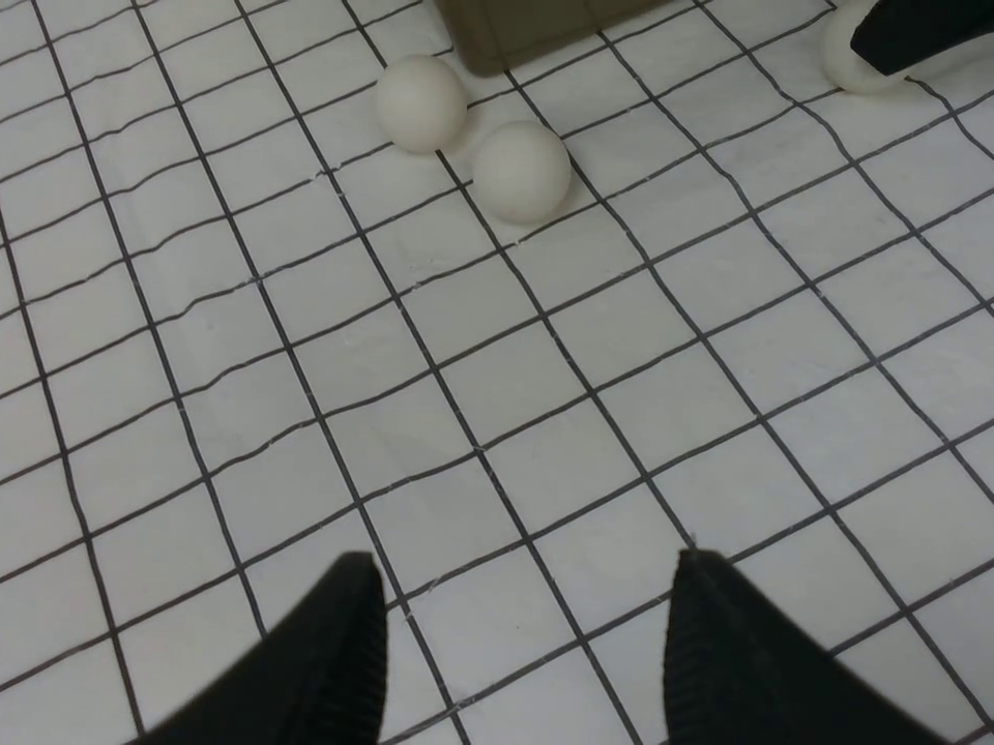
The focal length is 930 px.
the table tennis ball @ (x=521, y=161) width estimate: 40 millimetres
